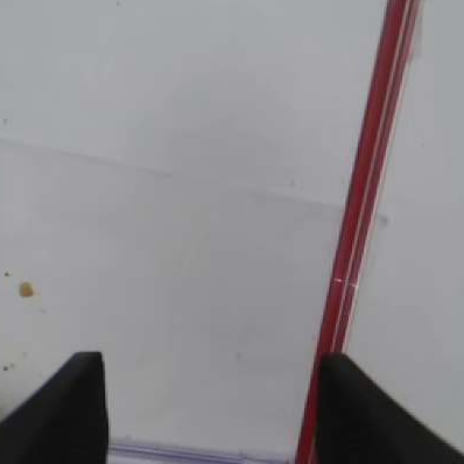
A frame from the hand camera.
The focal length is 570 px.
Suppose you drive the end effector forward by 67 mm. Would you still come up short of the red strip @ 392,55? yes
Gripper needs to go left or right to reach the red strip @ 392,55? right
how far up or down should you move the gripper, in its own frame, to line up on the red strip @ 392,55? 61 mm up
